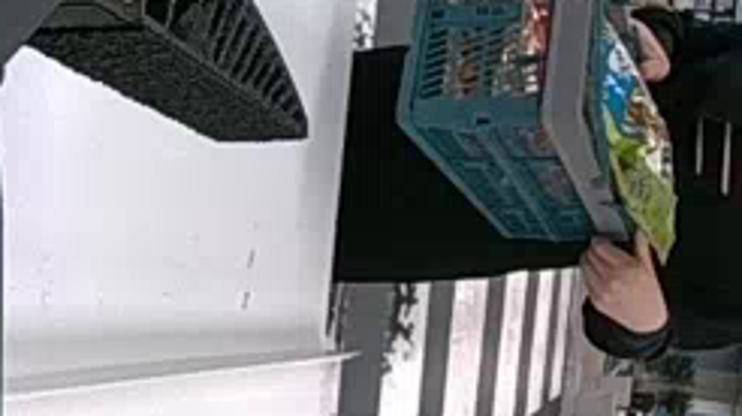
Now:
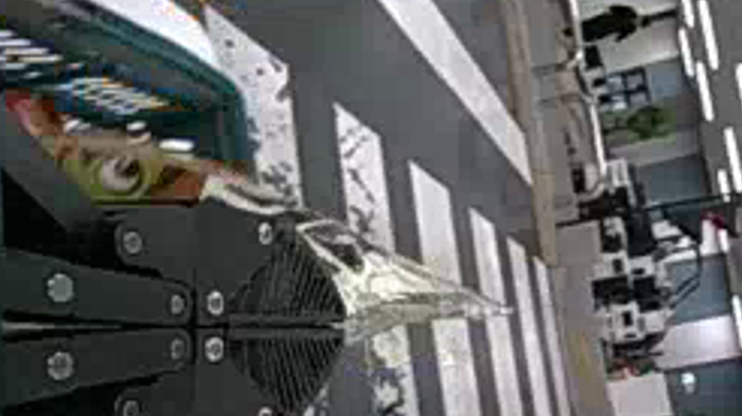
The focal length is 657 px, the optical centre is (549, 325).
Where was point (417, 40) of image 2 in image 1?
out of view
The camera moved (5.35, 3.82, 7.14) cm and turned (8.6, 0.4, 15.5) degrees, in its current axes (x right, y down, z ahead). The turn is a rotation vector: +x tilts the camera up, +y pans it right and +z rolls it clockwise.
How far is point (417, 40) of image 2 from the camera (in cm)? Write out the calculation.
Match in image 1: out of view, so can't triangulate
Depth by eye: about 385.5 cm
